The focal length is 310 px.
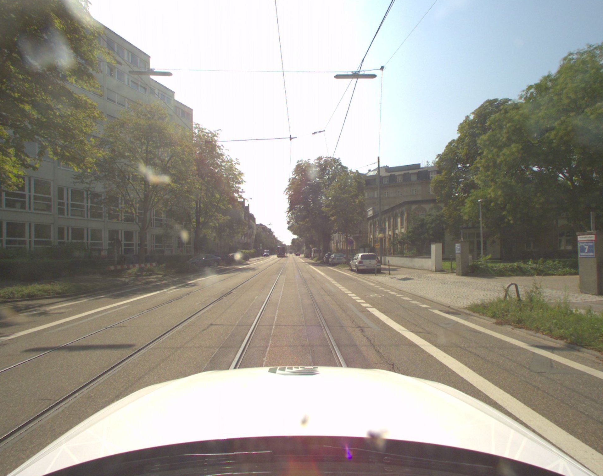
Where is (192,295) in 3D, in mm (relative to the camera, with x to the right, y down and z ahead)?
(-3890, 2019, 10651)

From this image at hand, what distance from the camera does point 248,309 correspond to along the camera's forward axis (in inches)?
309

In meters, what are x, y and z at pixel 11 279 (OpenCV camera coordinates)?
(-18.64, 2.65, 18.79)

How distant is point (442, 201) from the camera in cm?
3983

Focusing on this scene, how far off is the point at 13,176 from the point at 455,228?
128 feet

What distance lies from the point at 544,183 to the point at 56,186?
121ft

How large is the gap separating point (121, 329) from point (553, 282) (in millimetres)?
16111

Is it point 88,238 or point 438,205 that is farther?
point 438,205

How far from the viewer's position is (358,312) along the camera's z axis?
7598 mm

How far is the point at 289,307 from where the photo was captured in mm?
8326

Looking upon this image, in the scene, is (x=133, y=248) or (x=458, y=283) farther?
(x=133, y=248)

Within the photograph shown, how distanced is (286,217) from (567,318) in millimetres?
46456

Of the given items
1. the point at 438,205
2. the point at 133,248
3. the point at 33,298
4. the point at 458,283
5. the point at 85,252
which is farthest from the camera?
the point at 438,205

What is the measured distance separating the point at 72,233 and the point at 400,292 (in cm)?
3319

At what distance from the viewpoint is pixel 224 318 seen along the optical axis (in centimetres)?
670

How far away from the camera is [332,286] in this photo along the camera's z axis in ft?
44.0

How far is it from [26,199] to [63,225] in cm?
423

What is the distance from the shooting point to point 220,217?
39.4 m

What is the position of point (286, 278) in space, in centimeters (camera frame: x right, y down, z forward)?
(-87, 230, 1726)

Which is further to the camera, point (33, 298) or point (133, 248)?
point (133, 248)

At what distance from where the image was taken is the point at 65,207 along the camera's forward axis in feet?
92.8

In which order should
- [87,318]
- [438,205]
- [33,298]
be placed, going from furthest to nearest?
[438,205] > [33,298] > [87,318]

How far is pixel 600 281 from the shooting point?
9784mm
